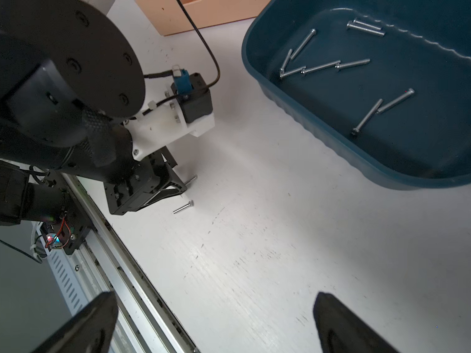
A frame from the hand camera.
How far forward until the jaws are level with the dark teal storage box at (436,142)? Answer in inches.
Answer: Approx. 5.3 inches.
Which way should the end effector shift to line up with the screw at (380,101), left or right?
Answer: Right.
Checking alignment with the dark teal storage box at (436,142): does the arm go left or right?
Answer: Right.
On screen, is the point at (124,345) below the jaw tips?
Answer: Yes.
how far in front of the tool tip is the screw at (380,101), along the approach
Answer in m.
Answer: Approx. 0.177 meters.
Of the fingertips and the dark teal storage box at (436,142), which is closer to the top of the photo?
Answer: The dark teal storage box at (436,142).
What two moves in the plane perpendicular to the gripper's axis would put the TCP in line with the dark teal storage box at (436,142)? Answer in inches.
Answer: Right 8.4 inches, then up 1.3 inches.
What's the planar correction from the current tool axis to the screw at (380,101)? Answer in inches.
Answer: Right 7.1 inches, then up 2.5 inches.
